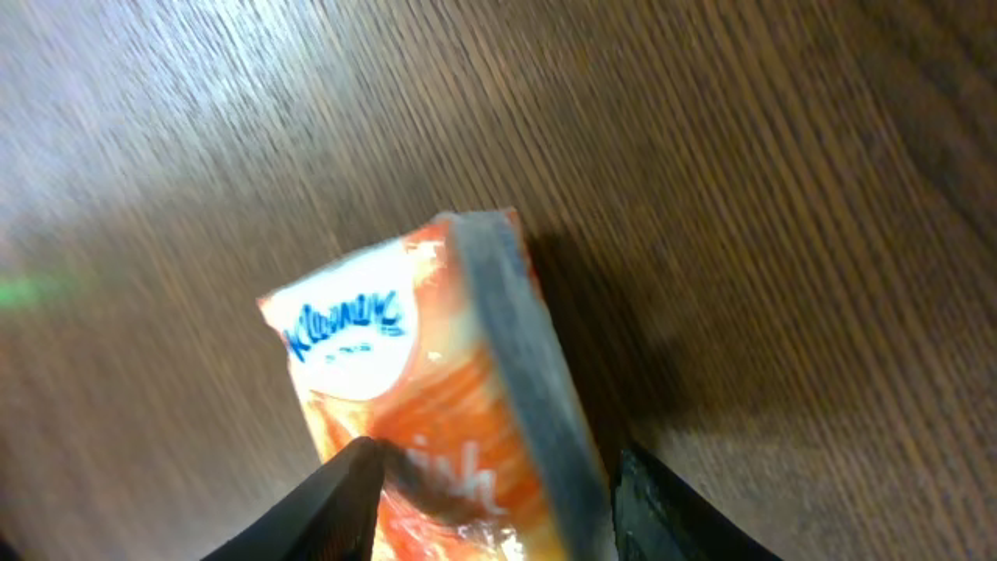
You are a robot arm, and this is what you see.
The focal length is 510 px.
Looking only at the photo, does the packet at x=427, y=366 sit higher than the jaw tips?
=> yes
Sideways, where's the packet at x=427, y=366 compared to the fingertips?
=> 1.0 cm left
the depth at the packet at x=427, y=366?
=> 7.7 cm
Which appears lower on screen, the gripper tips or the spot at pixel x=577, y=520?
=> the spot at pixel x=577, y=520
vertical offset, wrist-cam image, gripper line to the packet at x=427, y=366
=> 2.7 cm up
